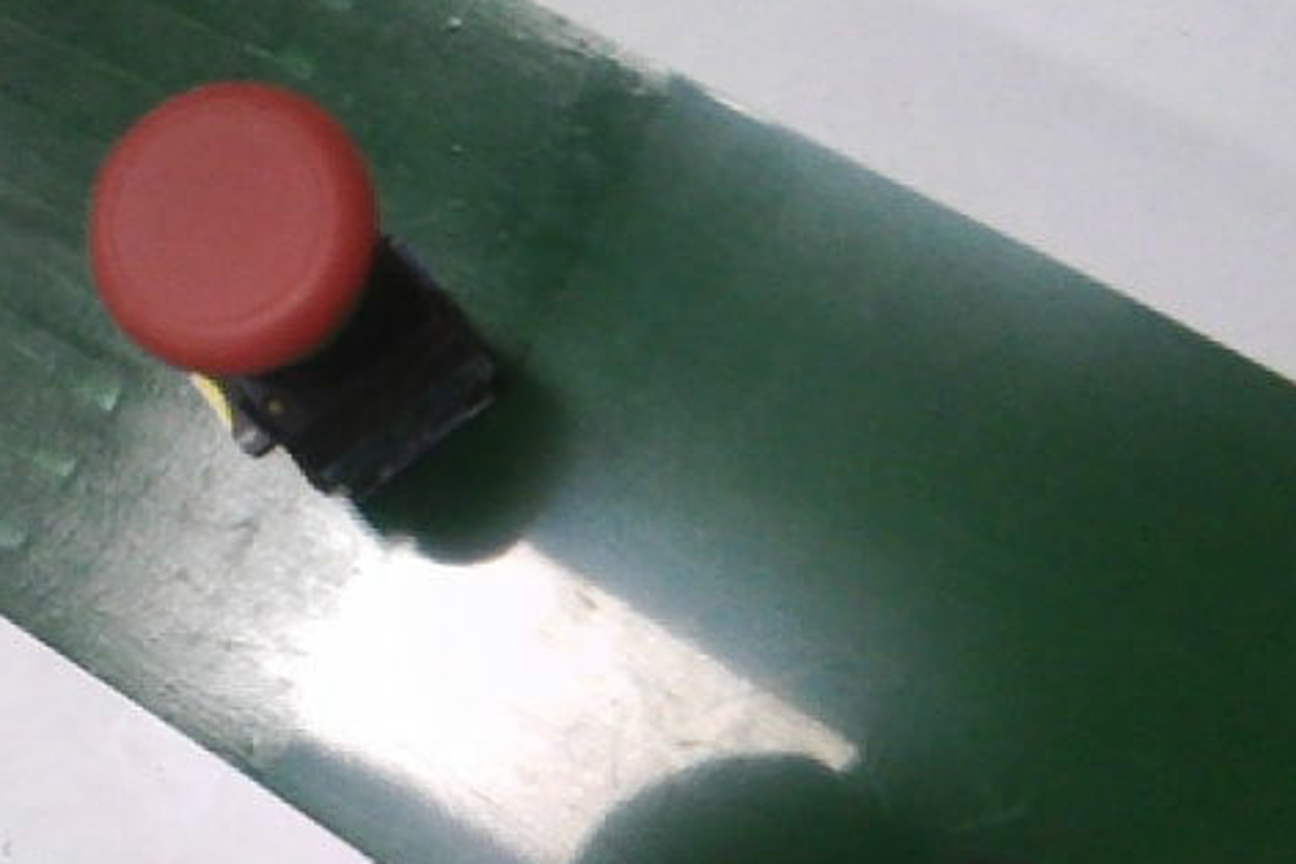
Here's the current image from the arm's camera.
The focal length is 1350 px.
<question>Determine the physical width of the red button. A rough figure will do.</question>
<answer>roughly 36 millimeters</answer>
<question>How far does the red button lie from the point of view of this shot? A rough figure will do.</question>
<answer>roughly 170 millimeters</answer>
